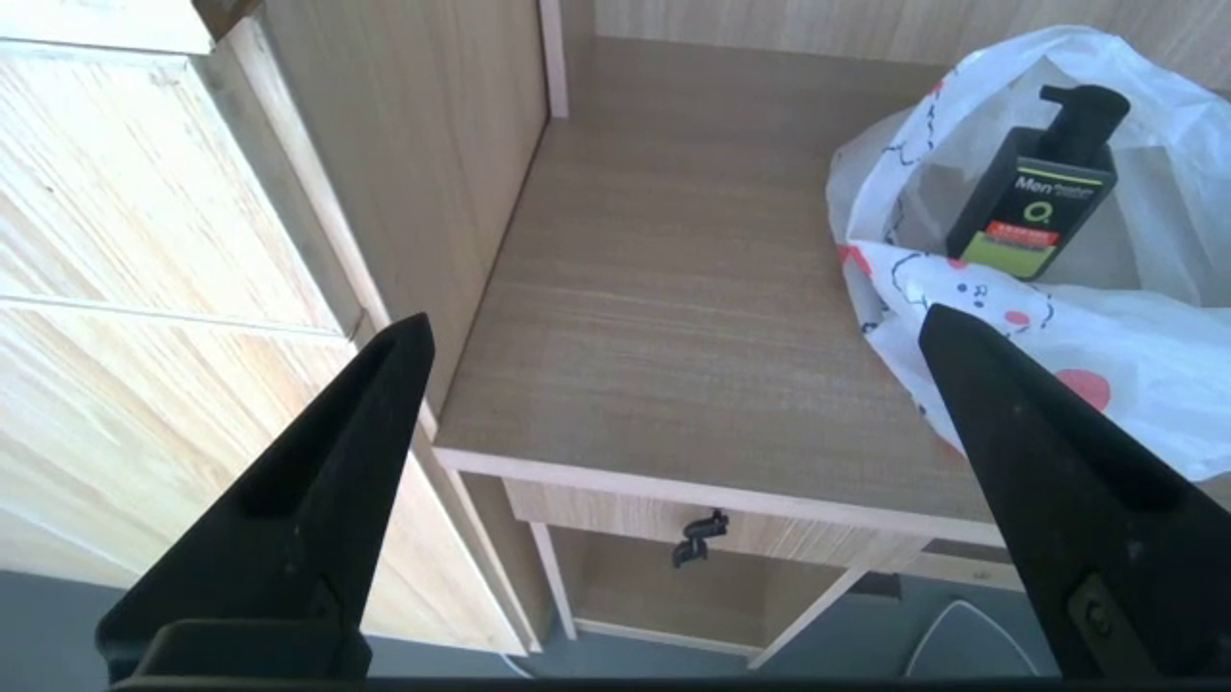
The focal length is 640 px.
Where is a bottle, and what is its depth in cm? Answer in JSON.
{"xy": [1041, 183], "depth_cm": 39.0}
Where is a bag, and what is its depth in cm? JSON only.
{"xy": [1155, 366], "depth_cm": 30.7}
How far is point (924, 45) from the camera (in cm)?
59.8
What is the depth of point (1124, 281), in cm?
44.2
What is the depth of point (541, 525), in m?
0.559
